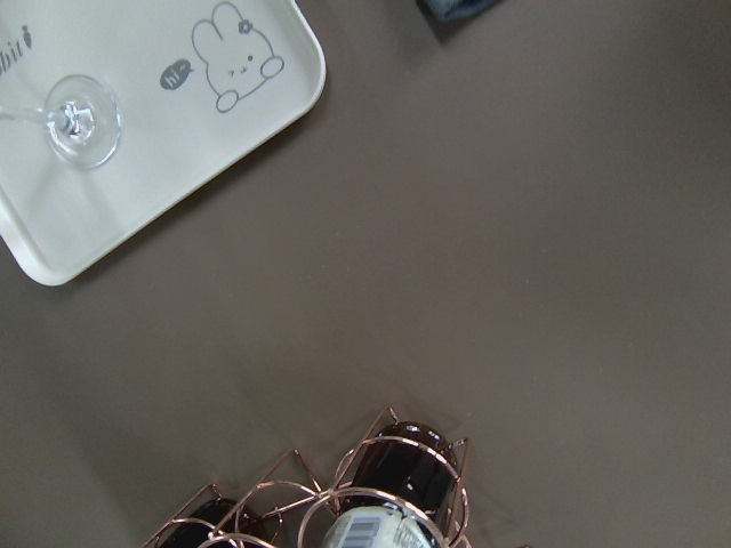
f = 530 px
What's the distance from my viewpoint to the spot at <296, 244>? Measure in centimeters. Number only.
39
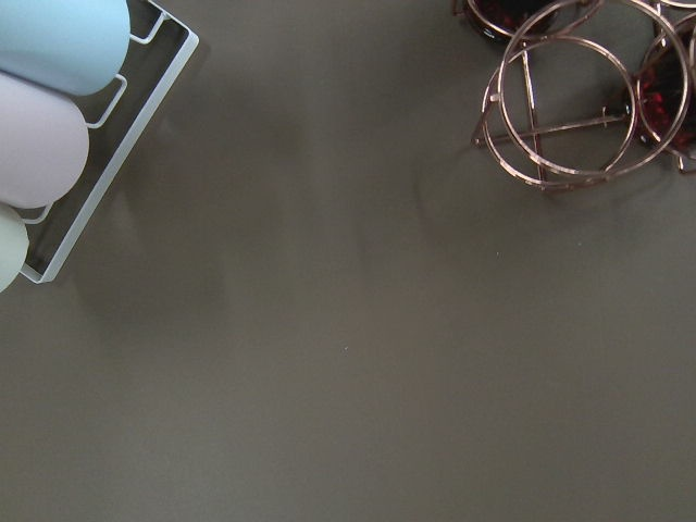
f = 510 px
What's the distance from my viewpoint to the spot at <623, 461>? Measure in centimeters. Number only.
36
